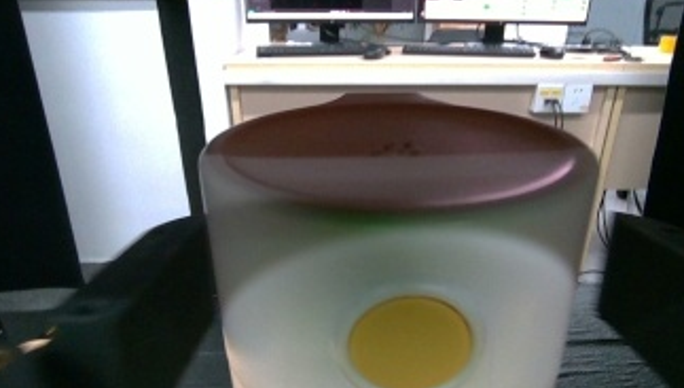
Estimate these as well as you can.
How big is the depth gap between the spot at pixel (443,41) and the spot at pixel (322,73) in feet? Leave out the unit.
1.1
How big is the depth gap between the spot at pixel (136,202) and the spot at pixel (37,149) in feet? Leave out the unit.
0.9
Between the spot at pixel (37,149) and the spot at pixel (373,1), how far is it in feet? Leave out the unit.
3.6
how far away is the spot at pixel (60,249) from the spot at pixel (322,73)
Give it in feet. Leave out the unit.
2.8
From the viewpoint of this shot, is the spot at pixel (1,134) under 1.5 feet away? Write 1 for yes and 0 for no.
0
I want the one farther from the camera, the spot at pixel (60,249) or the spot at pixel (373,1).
spot at pixel (373,1)
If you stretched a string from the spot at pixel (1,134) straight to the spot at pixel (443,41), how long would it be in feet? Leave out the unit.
4.5
